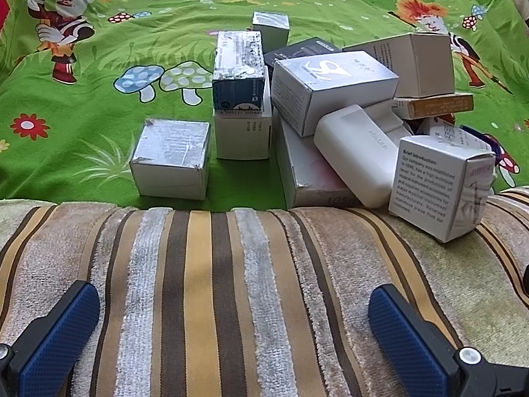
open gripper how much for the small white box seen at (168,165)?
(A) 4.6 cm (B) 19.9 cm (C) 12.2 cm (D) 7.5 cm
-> (A)
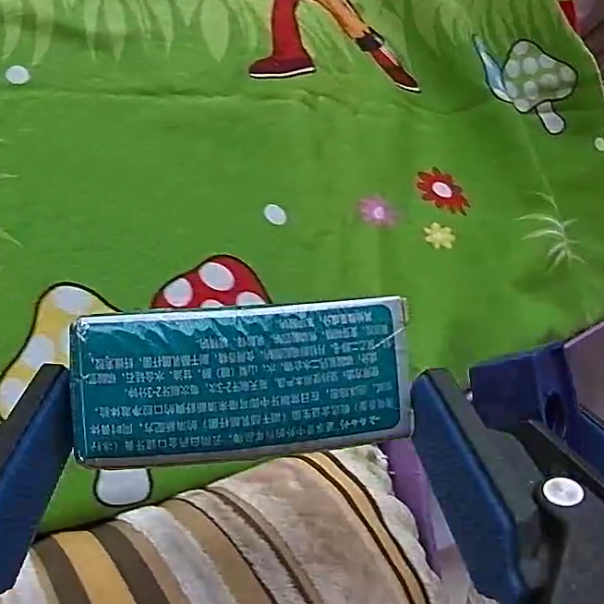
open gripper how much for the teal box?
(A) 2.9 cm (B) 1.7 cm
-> (A)
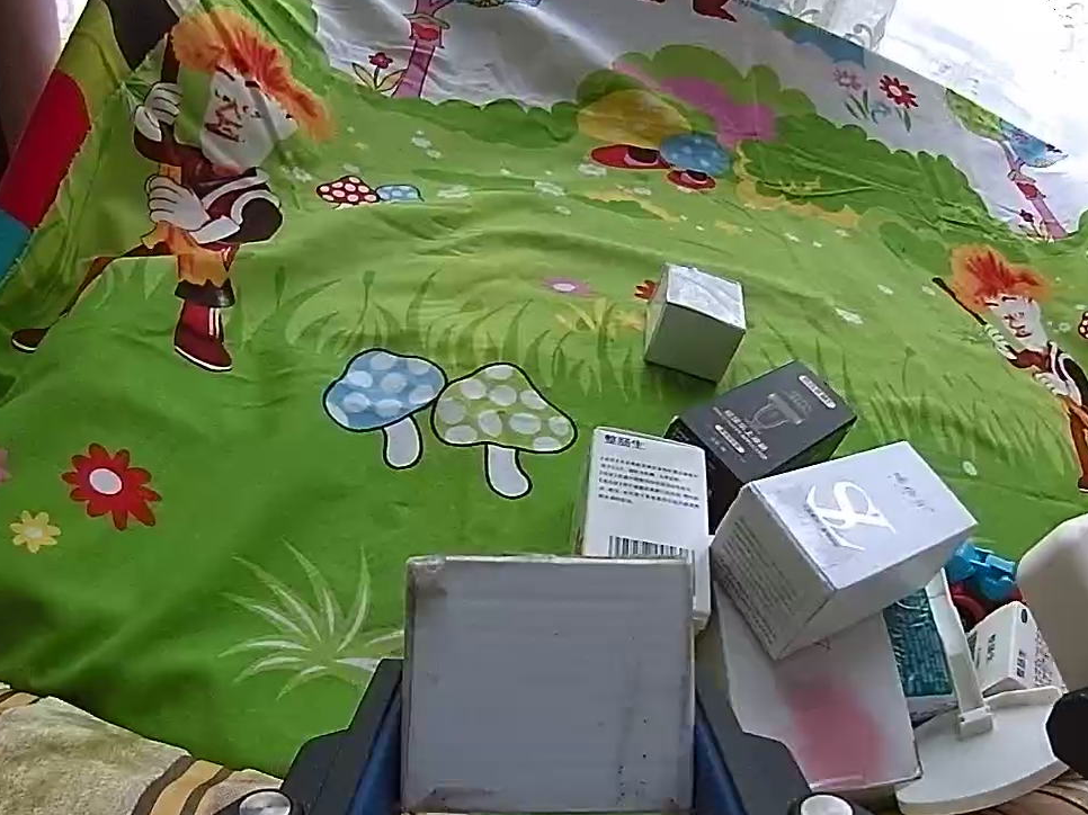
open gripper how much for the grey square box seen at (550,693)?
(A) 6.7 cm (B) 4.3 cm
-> (B)
